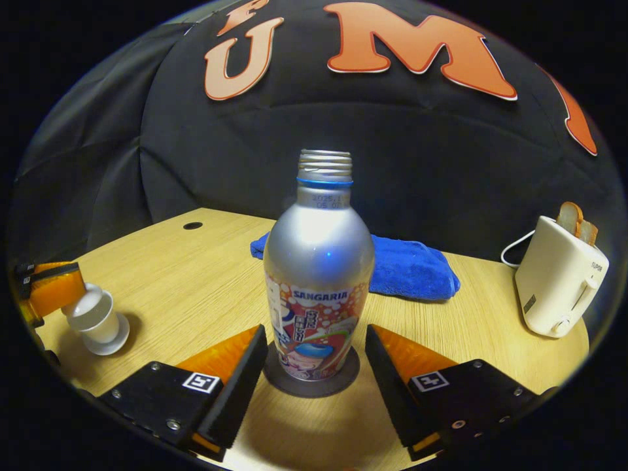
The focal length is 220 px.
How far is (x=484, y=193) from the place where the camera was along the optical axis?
0.285 metres

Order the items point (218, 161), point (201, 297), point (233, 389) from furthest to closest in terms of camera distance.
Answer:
point (218, 161) > point (201, 297) > point (233, 389)

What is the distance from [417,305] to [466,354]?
123mm

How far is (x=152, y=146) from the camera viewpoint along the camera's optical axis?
0.500m

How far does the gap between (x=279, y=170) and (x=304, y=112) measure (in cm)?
15.9

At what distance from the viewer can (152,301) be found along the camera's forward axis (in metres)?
0.235

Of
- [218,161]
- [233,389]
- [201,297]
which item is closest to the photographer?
[233,389]

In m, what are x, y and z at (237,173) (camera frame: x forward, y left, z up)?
(0.491, 0.195, 0.181)

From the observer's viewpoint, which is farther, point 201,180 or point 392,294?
point 201,180

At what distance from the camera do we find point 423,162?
0.309m

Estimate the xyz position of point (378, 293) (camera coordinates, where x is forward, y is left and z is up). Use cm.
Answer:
(30.6, -10.1, -10.3)

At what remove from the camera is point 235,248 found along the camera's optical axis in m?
0.399

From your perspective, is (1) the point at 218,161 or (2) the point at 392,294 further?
(1) the point at 218,161

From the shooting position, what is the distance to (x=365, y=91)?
0.271 meters

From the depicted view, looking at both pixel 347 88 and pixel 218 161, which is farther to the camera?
pixel 218 161

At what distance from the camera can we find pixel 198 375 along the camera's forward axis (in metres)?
0.066

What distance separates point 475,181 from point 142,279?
0.642 m

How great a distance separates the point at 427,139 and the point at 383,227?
0.219 metres

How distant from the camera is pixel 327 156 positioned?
0.087 metres

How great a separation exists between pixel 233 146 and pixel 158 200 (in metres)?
0.422

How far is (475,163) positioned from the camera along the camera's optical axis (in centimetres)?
26.5

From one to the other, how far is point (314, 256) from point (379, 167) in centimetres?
32.3

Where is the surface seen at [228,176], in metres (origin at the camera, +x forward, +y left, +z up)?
(0.510, 0.229, 0.180)
